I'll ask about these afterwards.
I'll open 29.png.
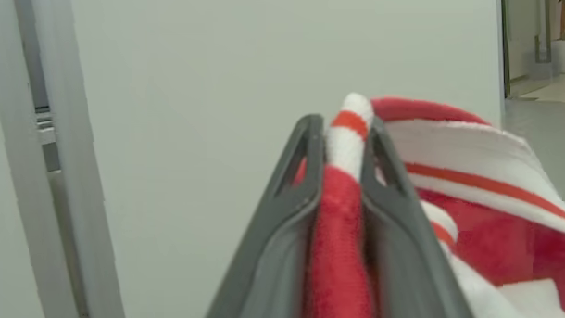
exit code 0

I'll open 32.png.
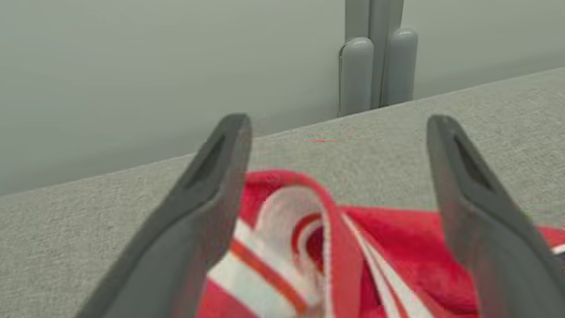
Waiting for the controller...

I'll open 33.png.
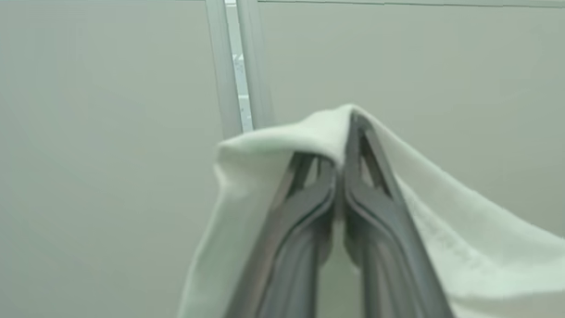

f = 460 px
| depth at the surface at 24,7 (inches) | 25.6 |
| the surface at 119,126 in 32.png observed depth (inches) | 21.5 |
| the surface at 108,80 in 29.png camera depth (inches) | 21.0 |
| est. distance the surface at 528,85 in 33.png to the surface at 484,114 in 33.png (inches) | 5.9 |
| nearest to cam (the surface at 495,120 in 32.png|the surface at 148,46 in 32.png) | surface at 495,120 in 32.png |
